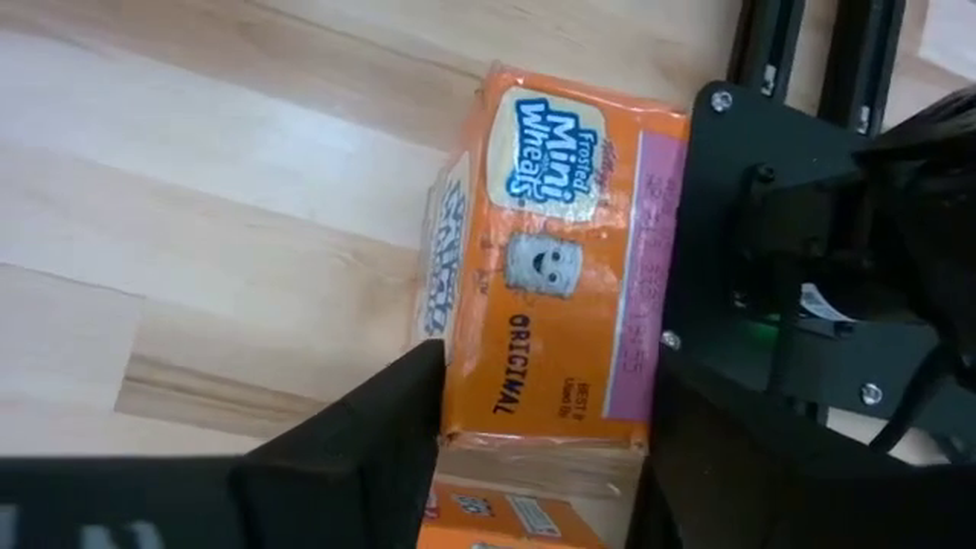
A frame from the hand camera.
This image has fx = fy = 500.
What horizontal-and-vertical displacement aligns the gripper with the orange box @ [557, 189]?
1 millimeter right and 40 millimeters up, roughly.

